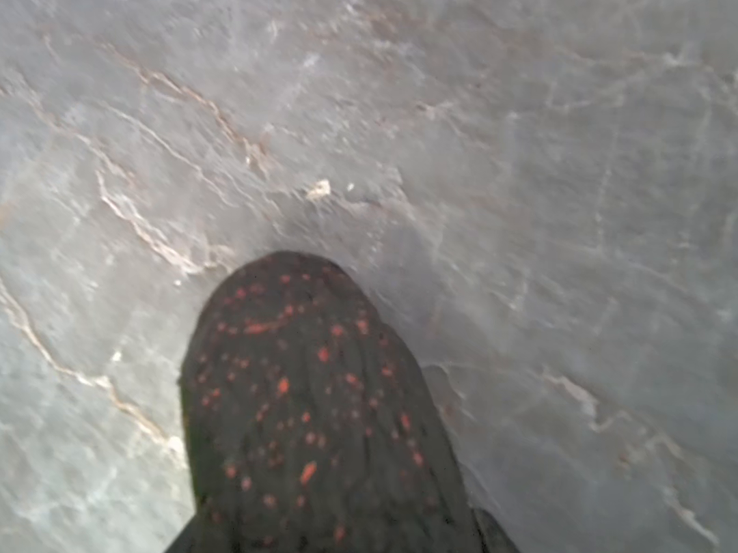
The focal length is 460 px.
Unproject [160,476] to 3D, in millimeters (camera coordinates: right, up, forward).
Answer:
(-52, -46, 111)

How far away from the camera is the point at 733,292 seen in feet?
0.32

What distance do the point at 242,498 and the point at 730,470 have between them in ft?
0.32

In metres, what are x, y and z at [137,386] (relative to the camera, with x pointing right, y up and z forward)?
(-0.059, -0.026, 0.112)

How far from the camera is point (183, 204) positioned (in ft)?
0.37

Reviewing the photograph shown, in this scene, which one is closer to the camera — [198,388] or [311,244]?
[198,388]

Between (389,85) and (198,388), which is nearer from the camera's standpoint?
(198,388)

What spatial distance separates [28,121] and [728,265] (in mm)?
170

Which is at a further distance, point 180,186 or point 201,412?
point 180,186

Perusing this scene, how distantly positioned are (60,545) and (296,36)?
0.441 feet

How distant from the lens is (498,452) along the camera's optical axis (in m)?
0.10

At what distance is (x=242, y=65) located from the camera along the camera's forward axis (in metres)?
0.11

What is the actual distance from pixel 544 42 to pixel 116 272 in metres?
0.11

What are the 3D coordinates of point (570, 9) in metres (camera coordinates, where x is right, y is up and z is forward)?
(0.044, 0.055, 0.104)

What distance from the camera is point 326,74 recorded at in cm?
10.9

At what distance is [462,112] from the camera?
0.10 metres

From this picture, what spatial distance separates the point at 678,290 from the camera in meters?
0.10

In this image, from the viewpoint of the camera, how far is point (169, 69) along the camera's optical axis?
11.3 centimetres

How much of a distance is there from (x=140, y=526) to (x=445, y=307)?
9.1cm

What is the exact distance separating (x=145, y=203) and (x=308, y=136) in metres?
0.04

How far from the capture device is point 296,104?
110mm
